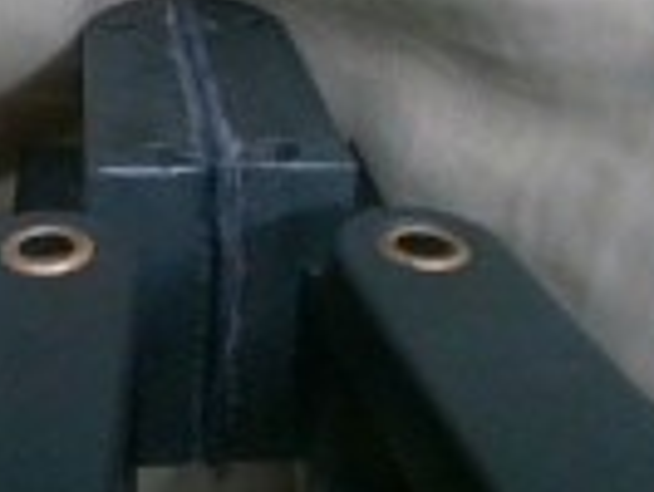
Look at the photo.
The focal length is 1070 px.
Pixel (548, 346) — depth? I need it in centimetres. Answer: about 7 cm
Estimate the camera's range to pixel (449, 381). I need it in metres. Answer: about 0.07 m
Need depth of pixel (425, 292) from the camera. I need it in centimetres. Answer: about 8 cm
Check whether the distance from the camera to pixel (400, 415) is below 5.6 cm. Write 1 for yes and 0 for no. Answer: 0
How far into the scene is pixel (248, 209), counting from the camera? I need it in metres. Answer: about 0.09 m
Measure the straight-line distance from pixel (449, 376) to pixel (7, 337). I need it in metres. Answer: about 0.03 m
